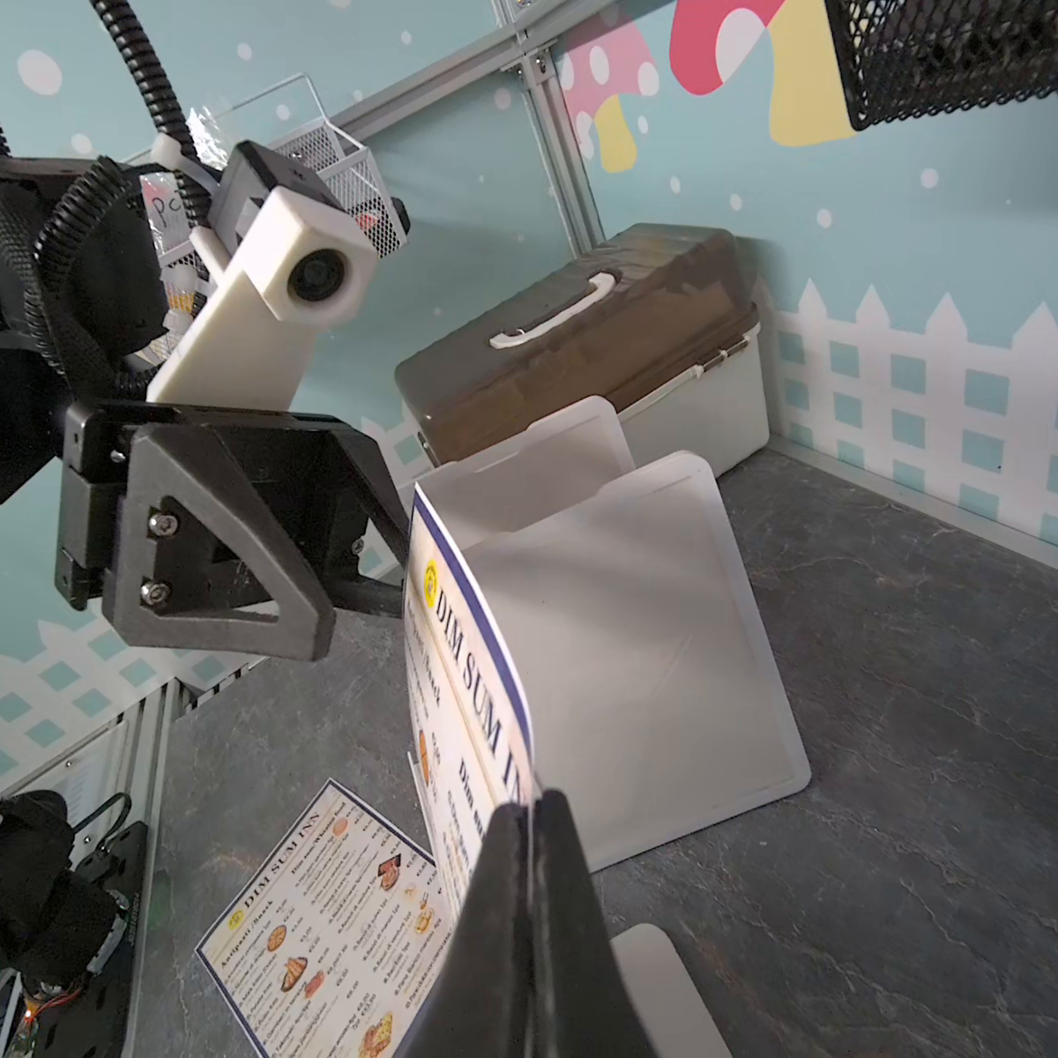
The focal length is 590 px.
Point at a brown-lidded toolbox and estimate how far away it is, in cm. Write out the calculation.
Location: (636, 324)
Opposite edges: (438, 340), (756, 351)
Size in the image = sqrt((756 - 438)**2 + (351 - 340)**2) = 318 px
Actual size ~ 30.8 cm
Distance = focal length * actual size / size in the image = 590 * 30.8 / 318 = 57.1 cm
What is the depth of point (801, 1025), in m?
0.297
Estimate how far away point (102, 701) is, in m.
0.736
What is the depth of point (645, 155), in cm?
62.6
